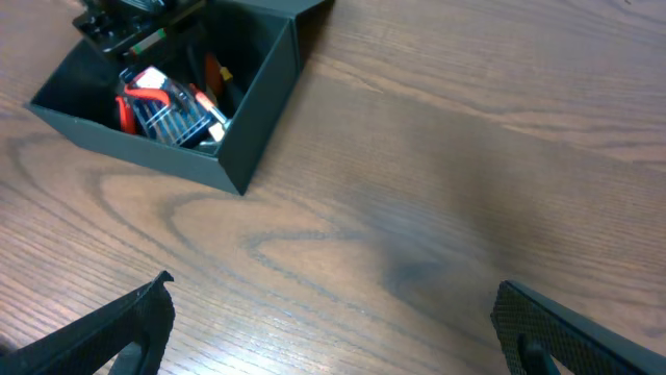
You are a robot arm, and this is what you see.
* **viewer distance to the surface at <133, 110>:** 38 centimeters
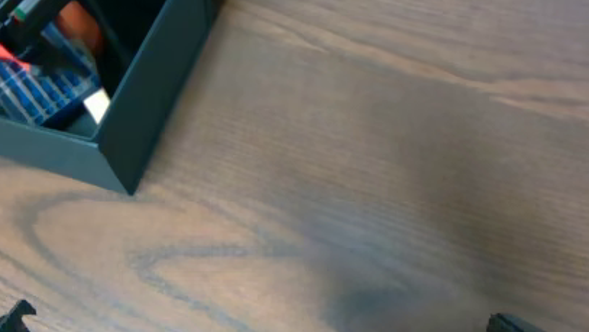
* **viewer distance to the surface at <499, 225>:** 35 centimeters
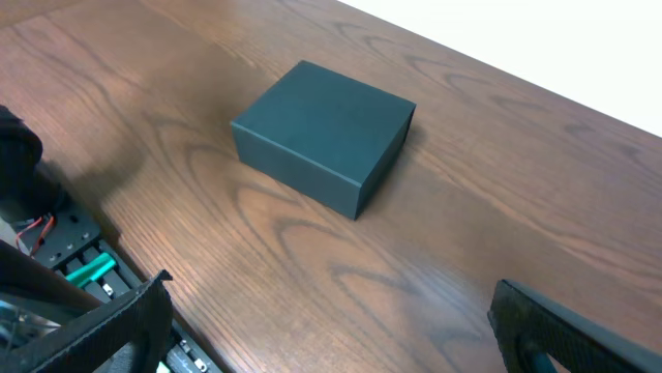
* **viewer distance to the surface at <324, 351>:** 36 centimeters
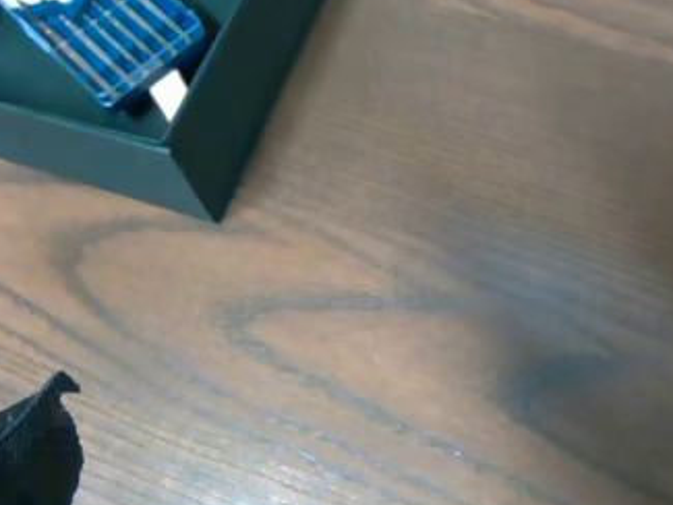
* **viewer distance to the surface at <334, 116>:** 38 centimeters
